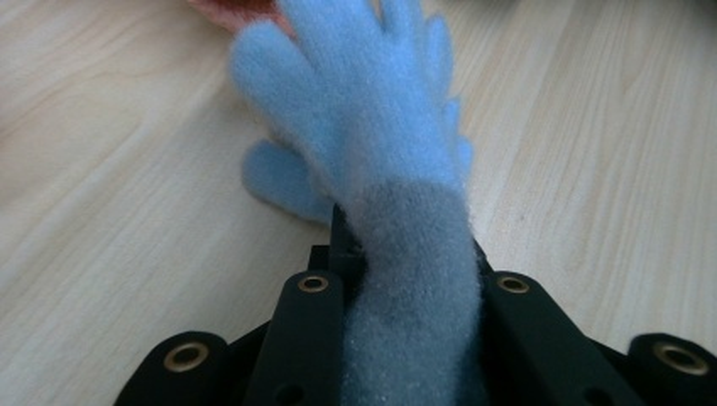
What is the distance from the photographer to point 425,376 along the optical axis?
0.065 metres

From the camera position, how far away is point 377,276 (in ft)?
0.245

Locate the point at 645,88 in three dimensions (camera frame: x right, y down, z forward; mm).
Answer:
(145, -57, 183)

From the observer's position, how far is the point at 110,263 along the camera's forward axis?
10.7 cm

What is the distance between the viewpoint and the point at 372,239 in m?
0.077

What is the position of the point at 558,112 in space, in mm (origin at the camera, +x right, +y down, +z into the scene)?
(92, -41, 165)

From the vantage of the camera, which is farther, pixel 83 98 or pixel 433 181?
pixel 83 98

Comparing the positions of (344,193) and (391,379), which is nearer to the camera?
(391,379)

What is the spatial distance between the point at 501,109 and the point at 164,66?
13.6 centimetres

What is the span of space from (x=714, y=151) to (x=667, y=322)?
0.098 metres

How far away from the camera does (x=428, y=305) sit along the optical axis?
7.0 centimetres

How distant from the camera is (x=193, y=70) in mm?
135

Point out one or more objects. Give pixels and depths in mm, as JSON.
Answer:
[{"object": "cuff", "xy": [415, 279], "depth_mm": 72}]

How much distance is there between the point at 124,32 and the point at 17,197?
0.225ft

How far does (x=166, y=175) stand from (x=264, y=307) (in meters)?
0.054

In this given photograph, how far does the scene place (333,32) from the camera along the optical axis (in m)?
0.089

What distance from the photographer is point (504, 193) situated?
0.470ft

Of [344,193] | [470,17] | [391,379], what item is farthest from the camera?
[470,17]
